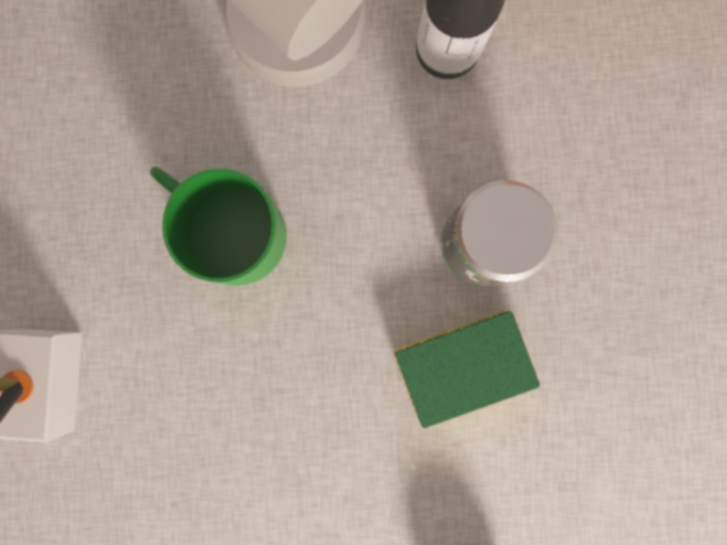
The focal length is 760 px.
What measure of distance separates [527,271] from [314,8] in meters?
0.240

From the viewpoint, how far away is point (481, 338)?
0.632 m

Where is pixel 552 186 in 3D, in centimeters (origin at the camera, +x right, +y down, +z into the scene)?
(16.3, -7.5, 67.1)

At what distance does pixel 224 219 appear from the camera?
66.4 centimetres

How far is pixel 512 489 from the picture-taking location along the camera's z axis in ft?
2.161

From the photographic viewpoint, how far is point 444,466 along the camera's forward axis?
659 millimetres

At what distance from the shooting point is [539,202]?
0.559m

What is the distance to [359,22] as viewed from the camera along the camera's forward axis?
25.25 inches

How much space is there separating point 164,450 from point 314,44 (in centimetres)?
36.6

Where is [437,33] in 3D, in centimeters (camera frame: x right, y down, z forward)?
(5.6, -18.1, 58.1)

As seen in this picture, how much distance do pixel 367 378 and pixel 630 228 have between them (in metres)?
0.259

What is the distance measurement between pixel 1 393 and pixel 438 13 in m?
0.435

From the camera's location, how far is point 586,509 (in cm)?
65.8

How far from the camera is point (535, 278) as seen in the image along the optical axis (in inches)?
26.26
